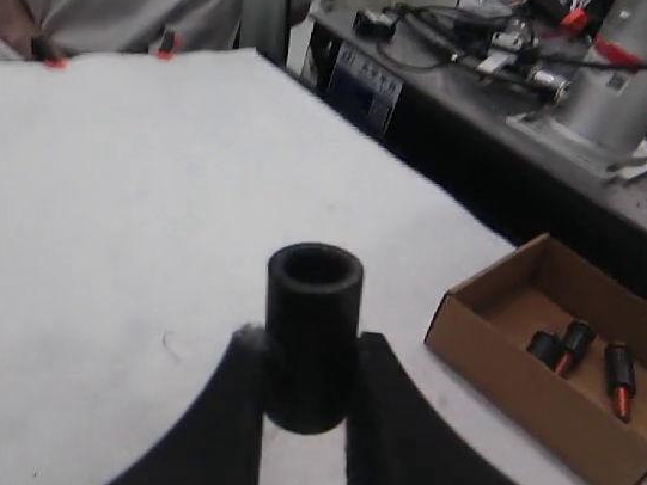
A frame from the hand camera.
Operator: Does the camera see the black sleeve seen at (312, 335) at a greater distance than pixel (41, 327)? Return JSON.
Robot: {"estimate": false}
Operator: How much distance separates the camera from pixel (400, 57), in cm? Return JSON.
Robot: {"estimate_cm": 69.1}
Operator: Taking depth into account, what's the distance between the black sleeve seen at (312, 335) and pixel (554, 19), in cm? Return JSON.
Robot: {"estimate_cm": 75.4}
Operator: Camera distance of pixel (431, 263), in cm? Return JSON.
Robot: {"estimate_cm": 49.1}
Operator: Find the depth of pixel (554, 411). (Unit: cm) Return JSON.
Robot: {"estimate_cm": 35.9}
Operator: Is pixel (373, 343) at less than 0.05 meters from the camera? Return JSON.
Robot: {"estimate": false}
